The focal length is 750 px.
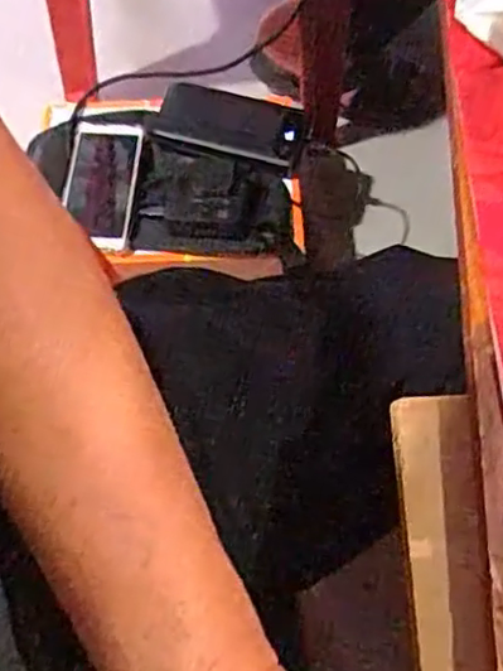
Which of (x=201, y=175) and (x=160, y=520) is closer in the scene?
(x=160, y=520)

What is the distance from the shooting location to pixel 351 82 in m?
0.90

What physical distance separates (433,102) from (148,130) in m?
0.36

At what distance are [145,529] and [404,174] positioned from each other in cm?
80.7

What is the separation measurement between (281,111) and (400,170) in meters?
0.25

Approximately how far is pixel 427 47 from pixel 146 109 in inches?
12.93

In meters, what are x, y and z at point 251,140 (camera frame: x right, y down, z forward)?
(0.000, -0.196, 0.745)

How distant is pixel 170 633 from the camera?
191 mm

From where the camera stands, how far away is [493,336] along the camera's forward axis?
32.7 centimetres

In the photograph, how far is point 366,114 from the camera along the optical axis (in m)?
0.93

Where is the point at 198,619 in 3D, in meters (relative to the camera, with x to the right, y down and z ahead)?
(-0.013, 0.071, 0.194)

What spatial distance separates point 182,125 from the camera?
29.94 inches

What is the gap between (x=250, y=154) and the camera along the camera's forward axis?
2.440 feet

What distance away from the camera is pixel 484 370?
326 millimetres

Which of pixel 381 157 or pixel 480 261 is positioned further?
pixel 381 157

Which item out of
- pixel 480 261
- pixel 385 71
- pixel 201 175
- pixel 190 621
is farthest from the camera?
pixel 385 71

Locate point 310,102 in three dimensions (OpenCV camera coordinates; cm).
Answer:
(7.5, -29.4, 92.8)

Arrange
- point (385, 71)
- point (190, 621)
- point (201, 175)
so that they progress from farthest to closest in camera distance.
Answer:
point (385, 71)
point (201, 175)
point (190, 621)

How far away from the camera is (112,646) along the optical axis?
194 millimetres

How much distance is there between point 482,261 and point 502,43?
113 millimetres

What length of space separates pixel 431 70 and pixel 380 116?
92mm

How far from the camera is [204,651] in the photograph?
190mm
